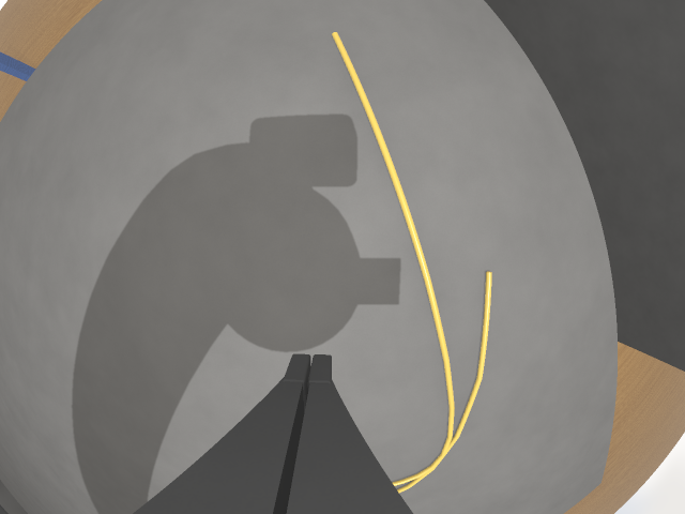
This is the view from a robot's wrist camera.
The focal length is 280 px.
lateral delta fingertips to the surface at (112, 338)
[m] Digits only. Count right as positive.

-0.162

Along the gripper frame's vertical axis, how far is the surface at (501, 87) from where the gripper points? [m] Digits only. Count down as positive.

-0.165

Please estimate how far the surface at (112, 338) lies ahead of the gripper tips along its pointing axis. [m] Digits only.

0.048

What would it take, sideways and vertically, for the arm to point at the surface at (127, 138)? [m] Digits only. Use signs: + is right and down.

-0.137, -0.130

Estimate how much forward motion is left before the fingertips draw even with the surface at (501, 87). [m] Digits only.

0.046

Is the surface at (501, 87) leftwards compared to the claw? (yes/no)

no

